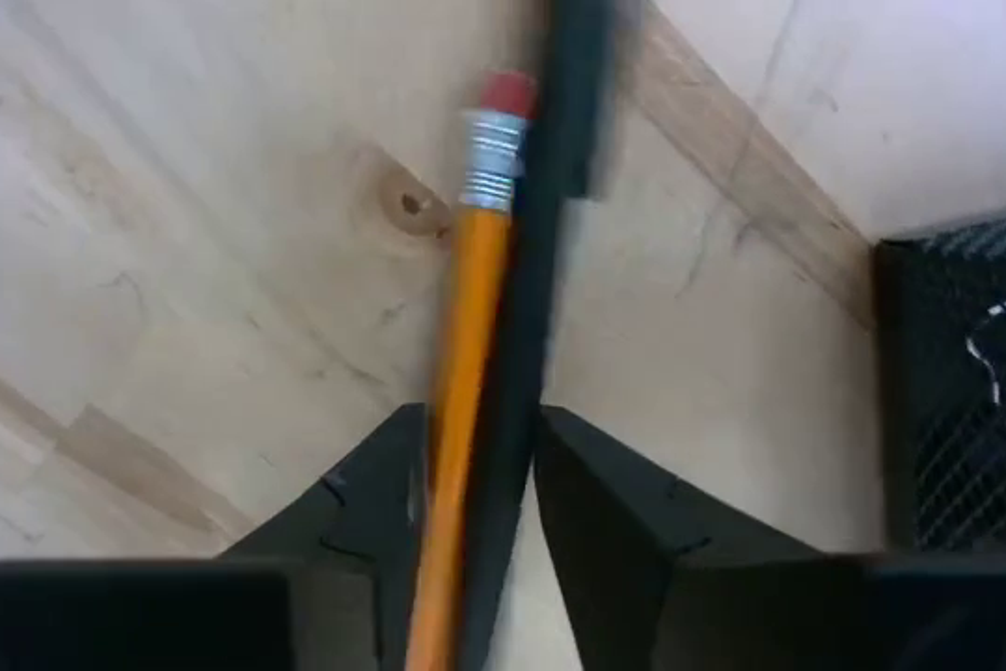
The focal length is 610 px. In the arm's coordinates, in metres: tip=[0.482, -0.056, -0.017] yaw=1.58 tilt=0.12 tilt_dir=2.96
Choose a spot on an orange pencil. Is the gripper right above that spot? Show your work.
Orange pencil: pixel (464, 345)
Where the gripper would land: (492, 438)
Error right in the image ~ -0.007 m
Error up in the image ~ 0.020 m
Image right, in the arm's axes = (cos(yaw), sin(yaw)) = (cos(1.58), sin(1.58)) = (-0.009, 1.000)
Image up, in the arm's axes = (-sin(yaw), cos(yaw)) = (-1.000, -0.009)
Move = error right * image right + error up * image up = -0.007 * (-0.009, 1.000) + 0.020 * (-1.000, -0.009) = (-0.020, -0.007) m
New position = tip + move = (0.482, -0.056) + (-0.020, -0.007) = (0.462, -0.063) m
Length of the move = sqrt((-0.020)**2 + (-0.007)**2) = 0.021 m
Lined up (within 0.02 m)? 0.021 >= 0.02, so no
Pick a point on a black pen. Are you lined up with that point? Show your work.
Black pen: pixel (539, 280)
Where the gripper would land: (492, 438)
Error right in the image ~ 0.005 m
Error up in the image ~ 0.030 m
Image right, in the arm's axes = (cos(yaw), sin(yaw)) = (cos(1.58), sin(1.58)) = (-0.009, 1.000)
Image up, in the arm's axes = (-sin(yaw), cos(yaw)) = (-1.000, -0.009)
Move = error right * image right + error up * image up = 0.005 * (-0.009, 1.000) + 0.030 * (-1.000, -0.009) = (-0.030, 0.005) m
New position = tip + move = (0.482, -0.056) + (-0.030, 0.005) = (0.452, -0.051) m
Length of the move = sqrt((-0.030)**2 + 0.005**2) = 0.030 m
Lined up (within 0.02 m)? 0.030 >= 0.02, so no
